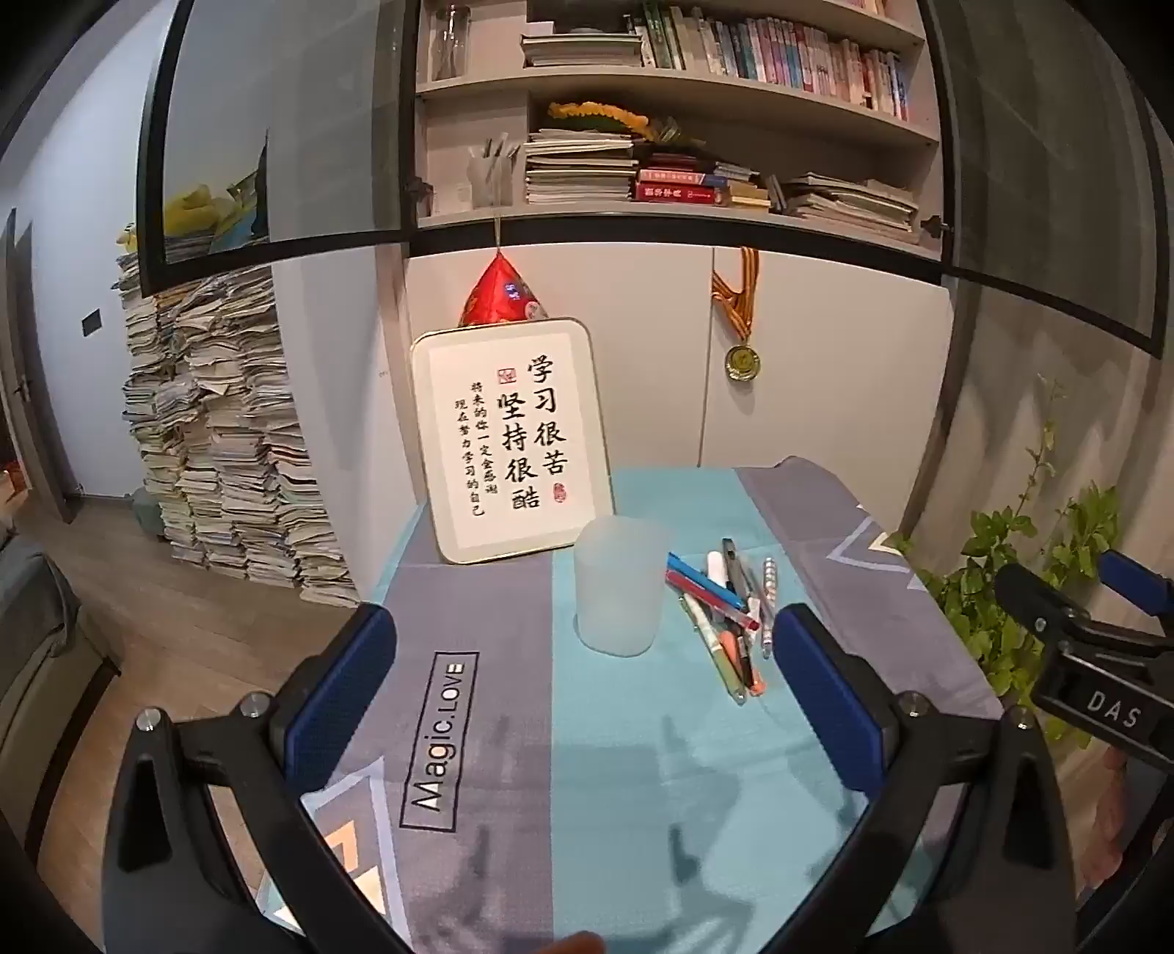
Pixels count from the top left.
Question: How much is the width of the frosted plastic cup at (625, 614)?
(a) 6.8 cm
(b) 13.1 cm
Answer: a

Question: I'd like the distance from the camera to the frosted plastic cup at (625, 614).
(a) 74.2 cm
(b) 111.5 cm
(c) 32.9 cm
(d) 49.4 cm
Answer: c

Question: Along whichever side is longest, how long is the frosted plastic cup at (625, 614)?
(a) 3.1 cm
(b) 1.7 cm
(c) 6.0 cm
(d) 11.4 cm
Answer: d

